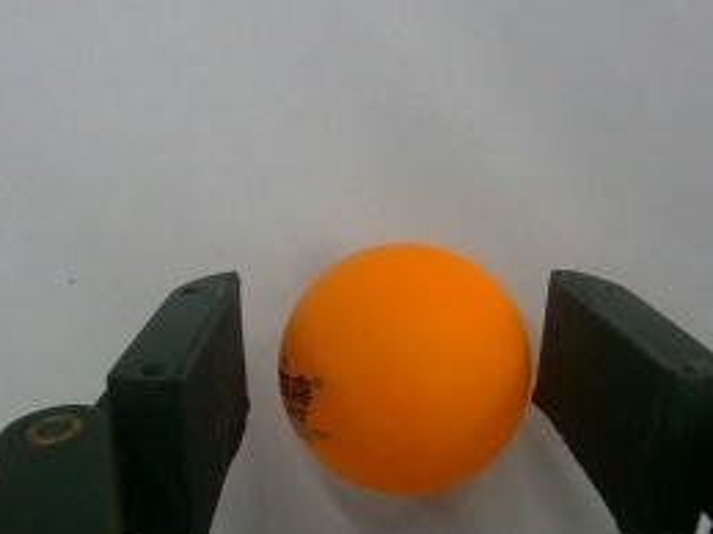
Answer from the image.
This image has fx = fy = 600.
How wide does the orange ball at column 406, row 350 measure? Reply in plain English.
=> Maybe 3.6cm.
